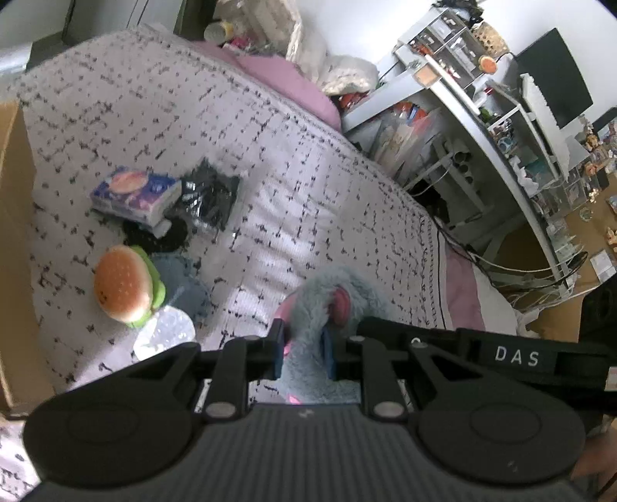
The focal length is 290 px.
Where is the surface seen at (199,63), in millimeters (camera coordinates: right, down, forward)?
(-171, -314, 365)

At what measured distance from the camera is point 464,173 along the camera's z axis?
842mm

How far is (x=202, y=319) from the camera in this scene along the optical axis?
216mm

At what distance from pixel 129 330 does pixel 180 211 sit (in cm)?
12.1

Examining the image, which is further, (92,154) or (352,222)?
(352,222)

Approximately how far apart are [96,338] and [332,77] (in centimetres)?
69.3

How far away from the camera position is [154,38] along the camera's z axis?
1.107 feet

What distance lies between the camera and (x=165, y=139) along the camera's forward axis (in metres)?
0.284

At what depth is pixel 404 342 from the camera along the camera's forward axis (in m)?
0.135

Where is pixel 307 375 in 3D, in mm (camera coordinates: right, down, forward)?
(1, 61, 142)

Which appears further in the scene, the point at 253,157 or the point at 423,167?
the point at 423,167

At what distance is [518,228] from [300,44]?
1.210 metres

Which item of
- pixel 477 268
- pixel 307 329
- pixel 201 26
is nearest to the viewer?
pixel 307 329

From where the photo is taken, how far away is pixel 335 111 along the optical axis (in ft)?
1.846

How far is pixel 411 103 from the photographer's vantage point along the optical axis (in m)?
0.758

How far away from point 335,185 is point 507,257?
106.6 cm

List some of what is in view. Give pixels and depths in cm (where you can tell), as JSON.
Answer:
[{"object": "burger plush", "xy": [122, 290], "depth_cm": 16.2}, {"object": "clear plastic wrap", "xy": [164, 336]}, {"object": "patterned bedspread", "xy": [301, 201], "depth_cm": 35.8}, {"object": "grey-blue cloth", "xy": [185, 282], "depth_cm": 21.1}, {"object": "pink pillow", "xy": [285, 81], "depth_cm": 51.0}, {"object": "tissue pack", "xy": [135, 195], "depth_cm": 20.0}]

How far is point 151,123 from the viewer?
279 millimetres
